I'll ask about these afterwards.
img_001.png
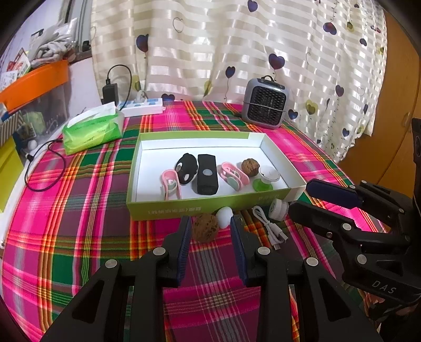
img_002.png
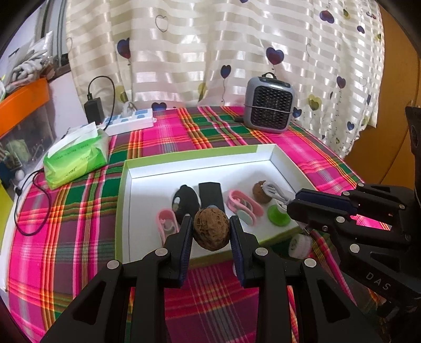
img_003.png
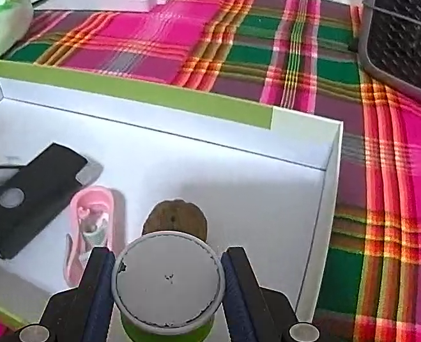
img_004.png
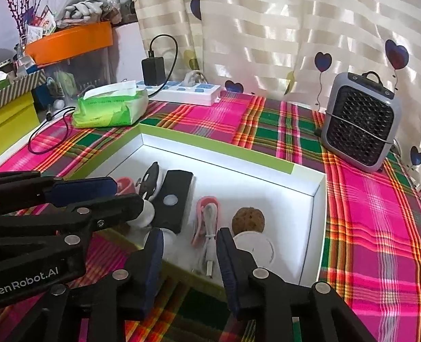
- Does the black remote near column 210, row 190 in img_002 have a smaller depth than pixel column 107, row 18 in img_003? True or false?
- True
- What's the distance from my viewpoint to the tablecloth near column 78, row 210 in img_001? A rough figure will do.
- 164 mm
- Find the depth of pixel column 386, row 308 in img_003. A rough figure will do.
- 160 mm
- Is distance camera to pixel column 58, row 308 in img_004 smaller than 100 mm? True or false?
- True
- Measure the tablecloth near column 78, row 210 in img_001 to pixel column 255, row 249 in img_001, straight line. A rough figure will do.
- 222 mm
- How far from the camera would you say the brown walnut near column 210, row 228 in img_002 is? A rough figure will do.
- 103 mm
